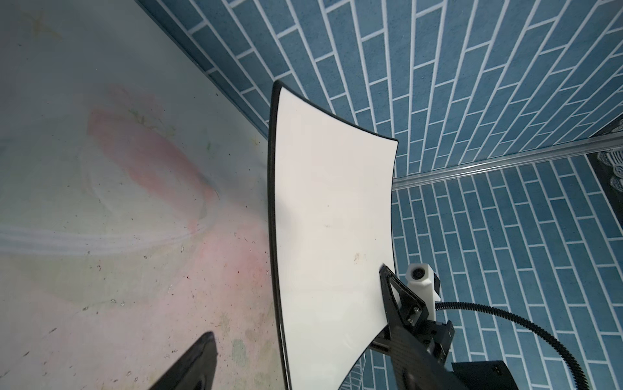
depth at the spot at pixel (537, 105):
51 cm
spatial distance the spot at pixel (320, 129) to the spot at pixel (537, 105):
65 cm
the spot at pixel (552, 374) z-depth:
57 cm
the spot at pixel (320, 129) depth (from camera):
17 cm
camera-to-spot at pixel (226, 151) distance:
40 cm
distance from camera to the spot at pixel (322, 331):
17 cm
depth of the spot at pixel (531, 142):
65 cm
